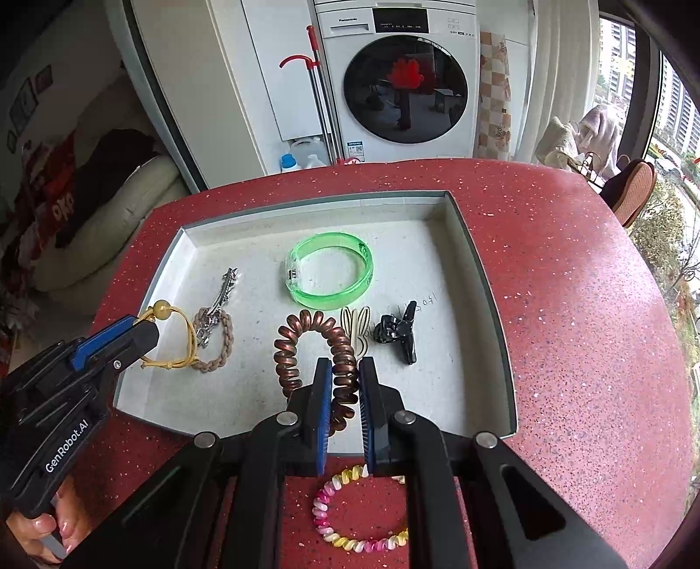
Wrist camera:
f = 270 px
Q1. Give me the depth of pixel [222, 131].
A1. approximately 71.5 cm

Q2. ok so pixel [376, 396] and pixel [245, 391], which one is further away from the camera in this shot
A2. pixel [245, 391]

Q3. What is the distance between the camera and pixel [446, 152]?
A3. approximately 101.6 cm

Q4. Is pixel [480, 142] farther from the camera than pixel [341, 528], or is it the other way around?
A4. pixel [480, 142]

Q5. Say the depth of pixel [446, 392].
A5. approximately 16.0 cm

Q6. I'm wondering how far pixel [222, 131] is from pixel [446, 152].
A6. approximately 92.2 cm

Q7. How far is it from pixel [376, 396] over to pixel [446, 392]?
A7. approximately 10.0 cm

